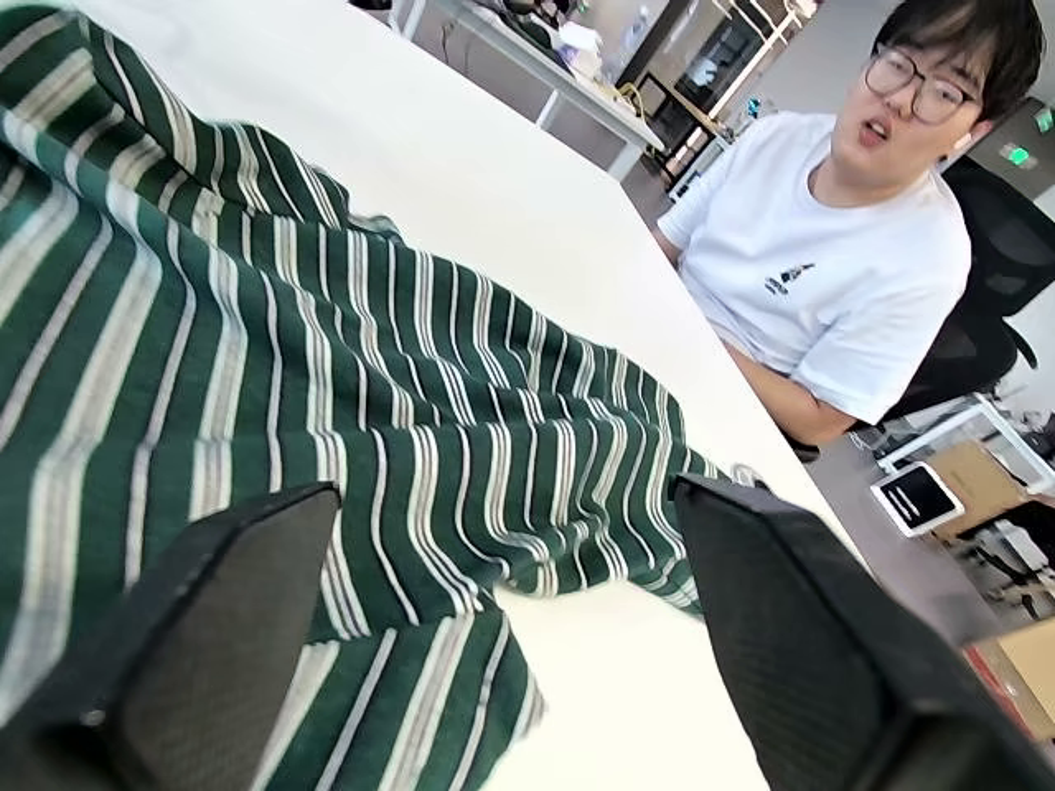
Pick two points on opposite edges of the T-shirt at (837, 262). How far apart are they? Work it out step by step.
Actual span ≈ 44.6 cm
Opposite edges: (700, 181), (941, 323)
Span in the image = √((941 - 700)² + (323 - 181)²) = 280 px
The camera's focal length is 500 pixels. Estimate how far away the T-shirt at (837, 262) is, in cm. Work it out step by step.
Depth = focal length × actual span / span in the image = 500 × 44.6 / 280 = 79.6 cm
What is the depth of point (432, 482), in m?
0.200
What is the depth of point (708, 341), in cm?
65.4
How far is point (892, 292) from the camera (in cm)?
74.5
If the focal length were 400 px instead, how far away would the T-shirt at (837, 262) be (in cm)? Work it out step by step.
Depth = focal length × actual span / span in the image = 400 × 44.6 / 280 = 63.7 cm
